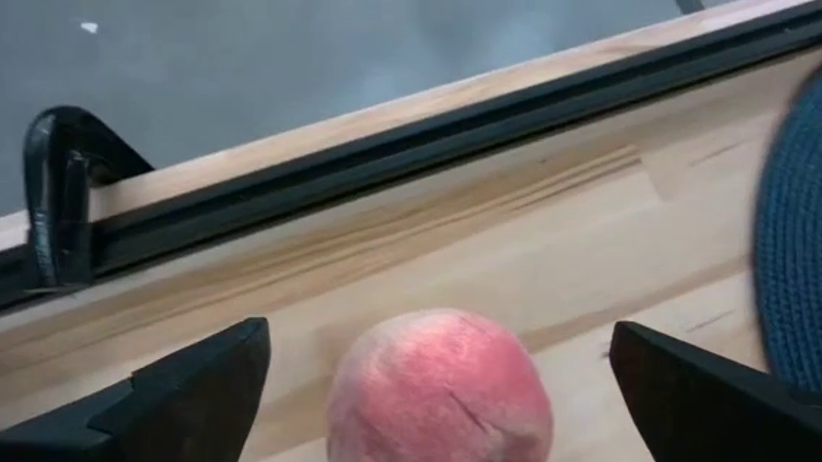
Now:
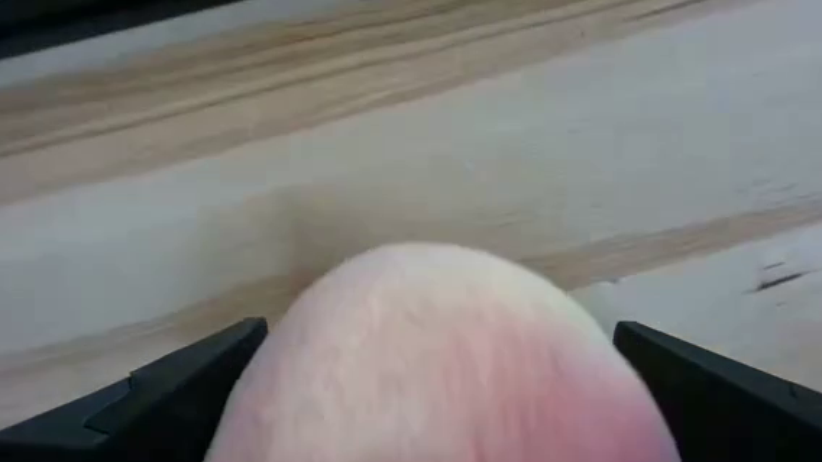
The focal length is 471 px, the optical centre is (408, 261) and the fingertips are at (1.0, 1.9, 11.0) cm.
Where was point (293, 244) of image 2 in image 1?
[326, 359]
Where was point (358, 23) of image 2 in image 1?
[354, 229]
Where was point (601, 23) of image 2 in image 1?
[491, 216]
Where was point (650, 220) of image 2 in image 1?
[533, 323]
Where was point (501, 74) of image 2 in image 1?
[436, 250]
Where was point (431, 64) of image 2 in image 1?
[397, 247]
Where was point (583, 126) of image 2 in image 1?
[487, 275]
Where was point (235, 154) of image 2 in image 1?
[289, 309]
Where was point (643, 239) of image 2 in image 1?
[531, 335]
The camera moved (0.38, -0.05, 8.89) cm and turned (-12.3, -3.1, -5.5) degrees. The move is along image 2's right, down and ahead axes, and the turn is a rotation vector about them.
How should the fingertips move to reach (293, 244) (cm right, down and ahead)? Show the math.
Same point in image 1: (326, 359)
Lens distortion: small
With the camera's turn undone = (326, 359) rotated by (12.3, 3.1, 5.5) degrees = (349, 249)
Shift in x = 349 - 293 = 56 px
Pixels from centre = 349 - 408 = -59 px
Depth = (focal length * move right - pixels from centre * move ahead) / shift = (471 * 0.38 - (-59) * 8.89) / 56 = (178.98 - (-524.51)) / 56 = 703.49 / 56 = 12.6 cm
Right of the camera = (x - centre x) * depth / focal length = (293 - 408) * 12.6 / 471 = -3.1 cm
Down from the camera = (y - centre y) * depth / focal length = (244 - 261) * 12.6 / 471 = -0.5 cm
Offset = (right, down, depth) - fingertips = (-3.1, -0.5, 12.6) - (1.0, 1.9, 11.0) = (-4.1, -2.4, 1.6) cm
Between the fingers? no
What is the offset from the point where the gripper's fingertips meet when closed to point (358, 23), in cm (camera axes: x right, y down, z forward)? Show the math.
Same point in image 1: (354, 229)
Lens distortion: small
With the camera's turn undone = (354, 229) rotated by (12.3, 3.1, 5.5) degrees = (387, 121)
Shift in y = 121 - 23 = 98 px
Pixels from centre = 121 - 261 = -140 px
Depth = (focal length * move down - pixels from centre * move ahead) / shift = (471 * (-0.05) - (-140) * 8.89) / 98 = (-23.55 - (-1244.6)) / 98 = 1221.05 / 98 = 12.5 cm
Right of the camera = (x - centre x) * depth / focal length = (358 - 408) * 12.5 / 471 = -1.3 cm
Down from the camera = (y - centre y) * depth / focal length = (23 - 261) * 12.5 / 471 = -6.3 cm
Offset = (right, down, depth) - fingertips = (-1.3, -6.3, 12.5) - (1.0, 1.9, 11.0) = (-2.3, -8.2, 1.5) cm
Between the fingers? no
